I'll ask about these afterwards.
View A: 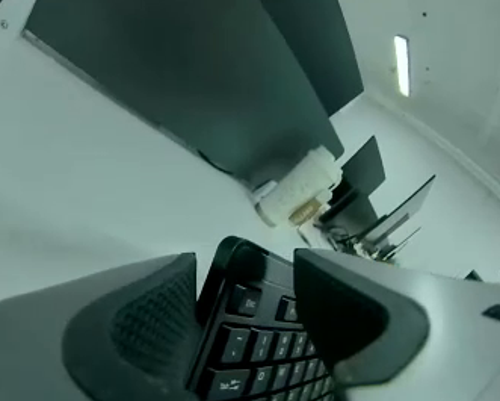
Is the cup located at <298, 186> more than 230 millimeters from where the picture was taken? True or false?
true
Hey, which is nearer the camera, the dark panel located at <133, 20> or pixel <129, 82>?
the dark panel located at <133, 20>
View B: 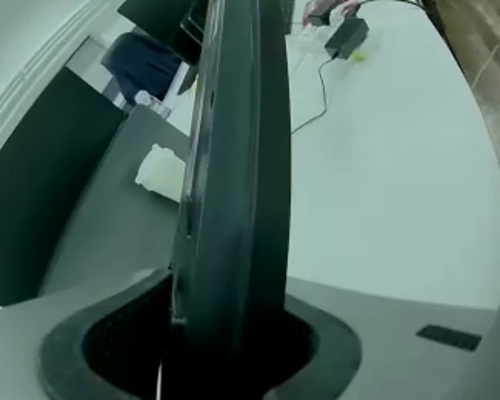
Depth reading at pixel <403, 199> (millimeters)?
approx. 309 millimeters
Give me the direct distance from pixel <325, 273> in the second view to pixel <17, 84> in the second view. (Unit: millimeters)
approx. 3719 millimeters
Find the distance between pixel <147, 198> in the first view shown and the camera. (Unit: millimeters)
approx. 237 millimeters
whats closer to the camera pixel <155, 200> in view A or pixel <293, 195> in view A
pixel <155, 200> in view A
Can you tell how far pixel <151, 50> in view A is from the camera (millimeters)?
approx. 245 millimeters
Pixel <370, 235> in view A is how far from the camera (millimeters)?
approx. 878 millimeters
